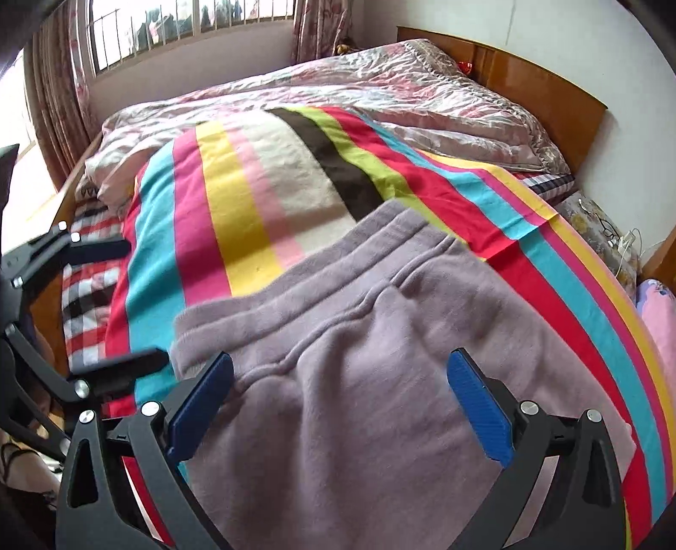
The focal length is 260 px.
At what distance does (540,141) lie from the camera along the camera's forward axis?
2.717 ft

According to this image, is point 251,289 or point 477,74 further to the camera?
point 477,74

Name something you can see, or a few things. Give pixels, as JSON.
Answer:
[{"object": "window", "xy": [185, 23]}]

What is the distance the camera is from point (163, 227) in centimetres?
23.4

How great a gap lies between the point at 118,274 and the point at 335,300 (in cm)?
25.3

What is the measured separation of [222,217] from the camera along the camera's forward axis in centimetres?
23.6

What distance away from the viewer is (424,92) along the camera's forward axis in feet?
3.402

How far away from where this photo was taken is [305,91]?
97.4 centimetres

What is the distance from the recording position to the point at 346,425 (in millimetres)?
104

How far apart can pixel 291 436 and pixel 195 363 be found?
60 millimetres

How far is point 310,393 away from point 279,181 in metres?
0.223

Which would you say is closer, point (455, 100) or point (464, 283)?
point (464, 283)

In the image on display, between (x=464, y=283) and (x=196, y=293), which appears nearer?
(x=464, y=283)

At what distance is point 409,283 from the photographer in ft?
0.477

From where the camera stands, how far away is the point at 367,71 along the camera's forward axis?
44.64 inches

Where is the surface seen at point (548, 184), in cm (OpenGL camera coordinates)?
(83.0, 36.5, -74.7)

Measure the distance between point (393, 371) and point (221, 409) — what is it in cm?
8.2

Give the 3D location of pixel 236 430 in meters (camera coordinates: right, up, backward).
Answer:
(-0.046, -0.069, -0.097)
